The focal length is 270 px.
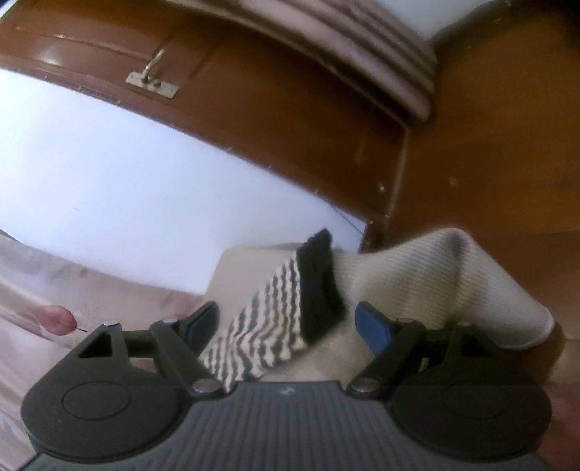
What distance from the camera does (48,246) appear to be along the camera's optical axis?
22.10 inches

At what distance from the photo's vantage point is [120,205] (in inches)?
26.51

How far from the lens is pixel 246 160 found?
2.712 ft

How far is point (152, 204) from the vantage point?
0.71 meters

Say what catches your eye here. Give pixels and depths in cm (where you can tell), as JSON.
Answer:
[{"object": "white wall", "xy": [126, 174], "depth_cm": 68.3}, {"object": "metal latch", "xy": [153, 81], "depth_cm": 69.4}, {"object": "black cuff", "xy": [319, 282]}, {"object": "cream cloth cover", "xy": [453, 282]}]

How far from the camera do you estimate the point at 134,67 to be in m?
0.67

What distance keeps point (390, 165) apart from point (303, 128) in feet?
1.33

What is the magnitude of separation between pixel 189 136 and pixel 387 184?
75.8 centimetres

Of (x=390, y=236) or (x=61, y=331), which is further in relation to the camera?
(x=390, y=236)

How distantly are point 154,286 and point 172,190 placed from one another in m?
0.28

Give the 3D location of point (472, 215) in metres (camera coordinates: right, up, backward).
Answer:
(0.536, 0.093, -0.619)

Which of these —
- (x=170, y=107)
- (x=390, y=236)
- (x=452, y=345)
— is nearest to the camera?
(x=452, y=345)

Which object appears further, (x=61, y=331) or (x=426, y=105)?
(x=426, y=105)

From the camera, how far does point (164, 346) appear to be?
0.08 meters

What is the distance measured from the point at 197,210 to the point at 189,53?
576mm

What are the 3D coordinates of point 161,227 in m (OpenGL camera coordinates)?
(-0.338, 0.061, -0.723)

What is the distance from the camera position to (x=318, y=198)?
920 mm

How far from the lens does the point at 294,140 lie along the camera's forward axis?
2.853 ft
